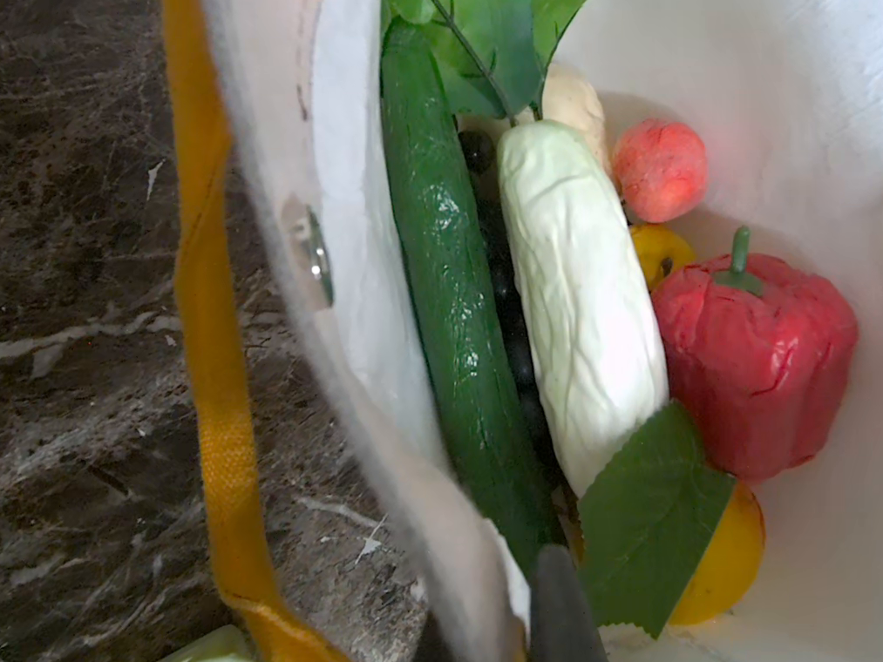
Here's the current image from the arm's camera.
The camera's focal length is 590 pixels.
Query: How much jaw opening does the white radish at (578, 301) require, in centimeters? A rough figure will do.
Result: 4 centimeters
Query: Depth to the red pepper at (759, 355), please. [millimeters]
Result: 191 millimeters
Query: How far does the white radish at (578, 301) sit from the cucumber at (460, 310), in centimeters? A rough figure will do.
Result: 4 centimeters
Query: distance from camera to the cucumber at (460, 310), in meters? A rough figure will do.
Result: 0.19 meters
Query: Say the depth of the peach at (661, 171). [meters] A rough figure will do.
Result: 0.24 meters
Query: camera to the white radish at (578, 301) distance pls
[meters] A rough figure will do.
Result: 0.19 meters
